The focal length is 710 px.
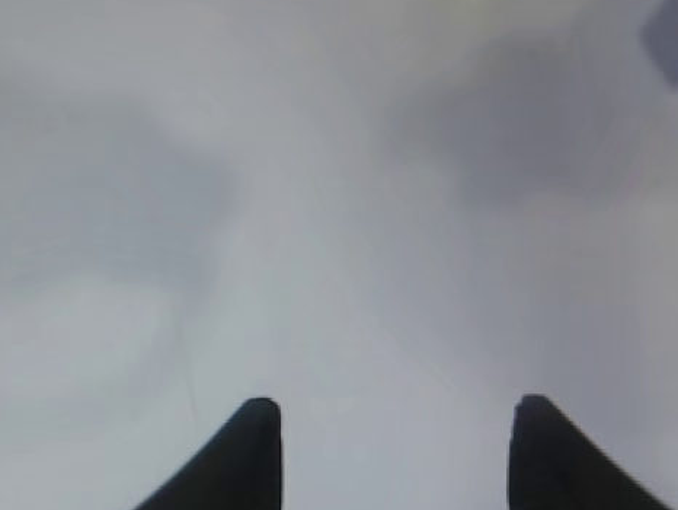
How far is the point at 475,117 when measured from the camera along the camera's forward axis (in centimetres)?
25.6

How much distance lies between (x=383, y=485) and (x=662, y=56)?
0.19 m

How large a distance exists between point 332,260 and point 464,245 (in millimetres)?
49

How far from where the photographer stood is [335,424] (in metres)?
0.26

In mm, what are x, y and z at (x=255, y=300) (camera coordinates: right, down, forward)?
(-29, 16, 249)

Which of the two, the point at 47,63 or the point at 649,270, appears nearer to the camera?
the point at 47,63

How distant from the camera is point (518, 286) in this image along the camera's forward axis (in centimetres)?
26.2

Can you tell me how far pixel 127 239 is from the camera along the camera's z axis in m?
0.24

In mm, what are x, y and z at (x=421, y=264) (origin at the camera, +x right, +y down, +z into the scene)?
(30, 3, 256)

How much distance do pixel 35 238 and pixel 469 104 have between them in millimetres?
153

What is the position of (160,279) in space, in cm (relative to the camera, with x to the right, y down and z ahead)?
(-6.0, 0.8, 24.5)

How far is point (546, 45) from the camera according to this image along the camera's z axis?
0.845ft

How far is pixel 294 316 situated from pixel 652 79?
16.0 cm

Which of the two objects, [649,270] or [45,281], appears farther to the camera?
[649,270]

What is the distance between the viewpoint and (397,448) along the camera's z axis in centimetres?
25.9

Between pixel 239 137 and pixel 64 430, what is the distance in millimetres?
113

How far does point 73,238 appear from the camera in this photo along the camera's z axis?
0.24 meters

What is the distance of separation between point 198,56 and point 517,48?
112 millimetres

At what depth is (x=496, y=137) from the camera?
257 millimetres

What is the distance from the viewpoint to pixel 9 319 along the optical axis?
240 mm
